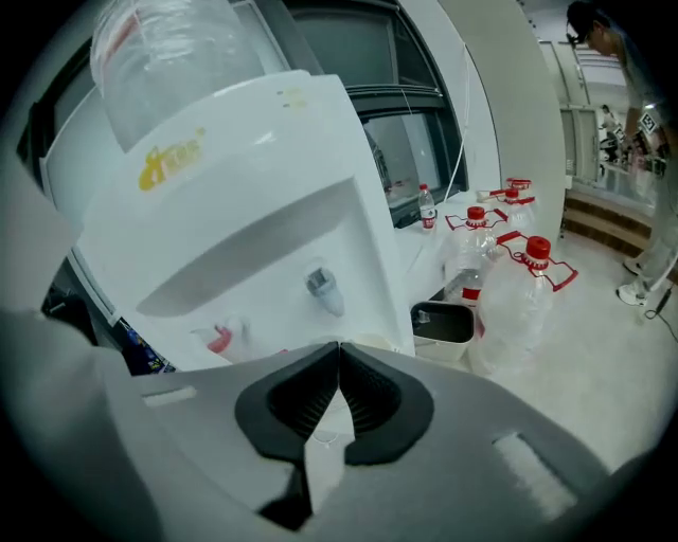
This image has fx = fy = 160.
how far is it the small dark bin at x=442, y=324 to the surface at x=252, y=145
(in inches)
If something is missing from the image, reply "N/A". 27 inches
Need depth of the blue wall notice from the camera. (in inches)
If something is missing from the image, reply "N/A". N/A
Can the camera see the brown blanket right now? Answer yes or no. no
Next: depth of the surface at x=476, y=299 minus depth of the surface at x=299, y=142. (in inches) 15 inches
